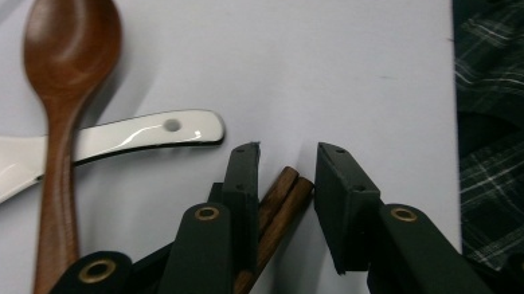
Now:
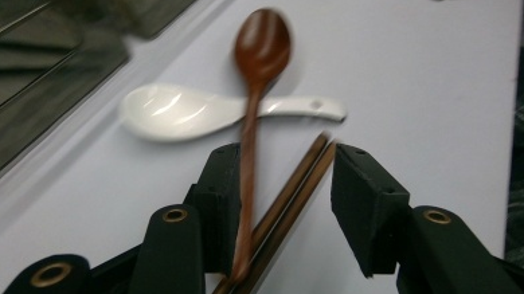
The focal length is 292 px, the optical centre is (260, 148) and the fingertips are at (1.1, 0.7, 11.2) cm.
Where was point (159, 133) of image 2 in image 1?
out of view
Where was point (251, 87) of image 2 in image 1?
[53, 116]
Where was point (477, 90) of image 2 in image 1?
[407, 61]
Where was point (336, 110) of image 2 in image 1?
[207, 128]
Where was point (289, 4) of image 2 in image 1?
out of view
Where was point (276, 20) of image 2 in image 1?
out of view
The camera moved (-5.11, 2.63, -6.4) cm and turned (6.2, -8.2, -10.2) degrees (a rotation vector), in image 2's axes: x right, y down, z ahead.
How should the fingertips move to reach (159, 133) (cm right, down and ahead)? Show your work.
In image 1: out of view, so can't triangulate
Depth by eye ≈ 16.7 cm
Right of the camera = (x - centre x) × depth / focal length = (159 - 260) × 16.7 / 292 = -5.8 cm
Down from the camera = (y - centre y) × depth / focal length = (133 - 148) × 16.7 / 292 = -0.9 cm
From the fingertips = (right, down, depth) - fingertips = (-5.8, -0.9, 16.7) - (1.1, 0.7, 11.2) = (-6.9, -1.6, 5.5) cm
Would closing now pinch that exact spot? no
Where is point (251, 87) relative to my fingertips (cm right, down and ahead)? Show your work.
In image 1: (53, 116)
Lens distortion: small
Without the rotation = (53, 116) rotated by (-6.2, 8.2, 10.2) degrees = (117, 120)
Shift in x = 117 - 251 = -134 px
Pixels from centre = 117 - 260 = -143 px
Depth = (focal length × move right - pixels from centre × move ahead) / shift = (292 × (-5.11) - (-143) × (-6.4)) / (-134) = (-1492.12 - 915.2) / (-134) = -2407.32 / (-134) = 18.0 cm
Right of the camera = (x - centre x) × depth / focal length = (251 - 260) × 18.0 / 292 = -0.6 cm
Down from the camera = (y - centre y) × depth / focal length = (87 - 148) × 18.0 / 292 = -3.8 cm
From the fingertips = (right, down, depth) - fingertips = (-0.6, -3.8, 18.0) - (1.1, 0.7, 11.2) = (-1.7, -4.5, 6.8) cm
Would closing now pinch that exact spot? no
